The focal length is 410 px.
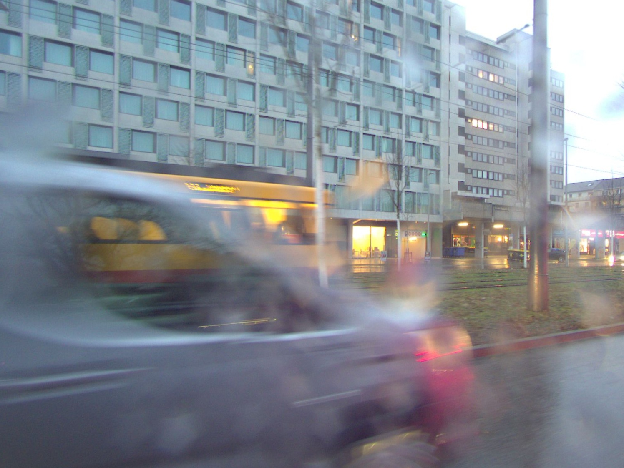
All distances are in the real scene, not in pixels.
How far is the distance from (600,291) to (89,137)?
115 ft

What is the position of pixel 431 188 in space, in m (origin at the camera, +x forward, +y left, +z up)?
(48.60, -14.52, 5.25)

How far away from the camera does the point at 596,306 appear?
26.8ft

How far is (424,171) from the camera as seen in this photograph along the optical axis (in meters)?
48.1

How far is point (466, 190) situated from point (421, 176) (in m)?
13.9

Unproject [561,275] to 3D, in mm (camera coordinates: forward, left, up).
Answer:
(15575, -9880, -1555)

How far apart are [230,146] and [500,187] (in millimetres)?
53077

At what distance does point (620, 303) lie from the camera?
8.41m

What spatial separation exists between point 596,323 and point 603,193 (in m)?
28.9

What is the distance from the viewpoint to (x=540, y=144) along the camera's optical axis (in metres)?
7.95

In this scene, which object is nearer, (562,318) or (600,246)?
(562,318)

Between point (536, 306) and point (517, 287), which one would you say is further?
point (517, 287)

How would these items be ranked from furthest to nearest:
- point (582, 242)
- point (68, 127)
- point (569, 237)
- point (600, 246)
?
point (582, 242)
point (600, 246)
point (569, 237)
point (68, 127)

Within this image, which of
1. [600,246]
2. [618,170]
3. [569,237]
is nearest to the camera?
[618,170]

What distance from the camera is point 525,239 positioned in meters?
8.05

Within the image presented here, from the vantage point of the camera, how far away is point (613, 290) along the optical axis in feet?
36.9

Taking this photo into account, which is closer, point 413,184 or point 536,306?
point 536,306

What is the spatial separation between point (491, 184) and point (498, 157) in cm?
529

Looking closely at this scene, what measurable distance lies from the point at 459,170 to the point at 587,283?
52955 mm

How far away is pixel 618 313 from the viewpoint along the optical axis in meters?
7.32

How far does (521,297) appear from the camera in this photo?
9.54 meters

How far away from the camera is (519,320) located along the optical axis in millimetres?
6891

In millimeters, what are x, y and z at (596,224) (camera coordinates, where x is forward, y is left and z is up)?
(65813, -47940, 1562)
